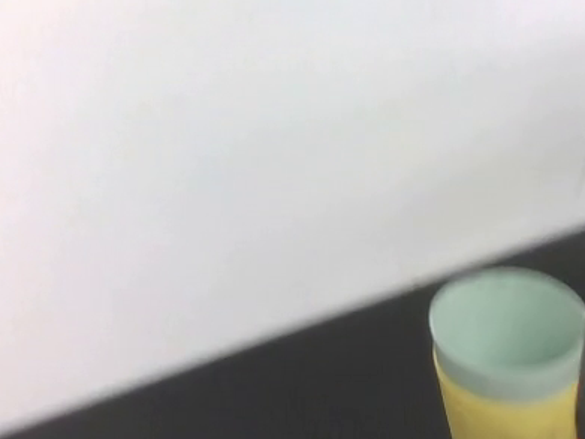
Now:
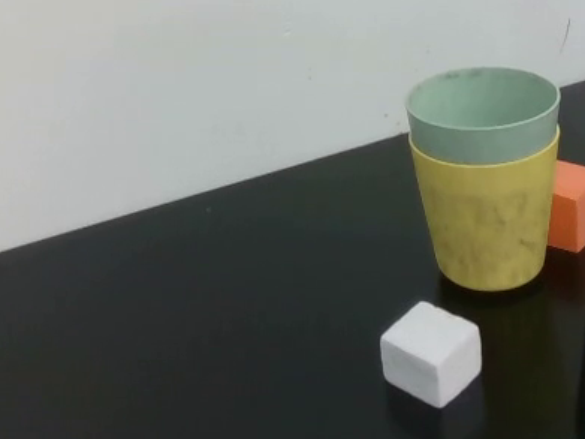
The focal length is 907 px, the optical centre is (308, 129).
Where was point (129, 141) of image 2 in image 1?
[145, 313]
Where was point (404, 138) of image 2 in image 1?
[422, 292]
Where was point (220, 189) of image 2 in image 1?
[237, 353]
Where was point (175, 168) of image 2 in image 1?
[192, 335]
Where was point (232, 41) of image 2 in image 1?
[249, 210]
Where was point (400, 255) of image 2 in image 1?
out of view
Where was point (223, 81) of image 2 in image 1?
[240, 248]
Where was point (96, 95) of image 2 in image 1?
[112, 272]
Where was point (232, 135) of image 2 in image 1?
[249, 299]
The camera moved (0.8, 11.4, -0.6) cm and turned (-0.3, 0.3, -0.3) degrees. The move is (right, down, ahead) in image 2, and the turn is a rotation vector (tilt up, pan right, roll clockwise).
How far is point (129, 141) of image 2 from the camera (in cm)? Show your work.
Match in image 1: (145, 313)
Lens distortion: small
Corrected for the turn = (145, 313) rotated by (0.3, -0.3, 0.3) degrees = (139, 307)
Parallax in y = 307 - 141 = 166 px
Pixels from centre = 307 - 129 = 178 px
Depth = (focal length * move down - pixels from centre * move ahead) / parallax = (907 * 11.4 - 178 * (-0.6)) / 166 = (10339.8 - (-106.8)) / 166 = 10446.6 / 166 = 62.9 cm
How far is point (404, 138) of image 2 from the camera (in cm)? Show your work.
Match in image 1: (422, 292)
Lens distortion: small
Corrected for the turn = (422, 292) rotated by (0.3, -0.3, 0.3) degrees = (416, 288)
Parallax in y = 288 - 138 = 150 px
Pixels from centre = 288 - 129 = 159 px
Depth = (focal length * move down - pixels from centre * move ahead) / parallax = (907 * 11.4 - 159 * (-0.6)) / 150 = (10339.8 - (-95.4)) / 150 = 10435.2 / 150 = 69.6 cm
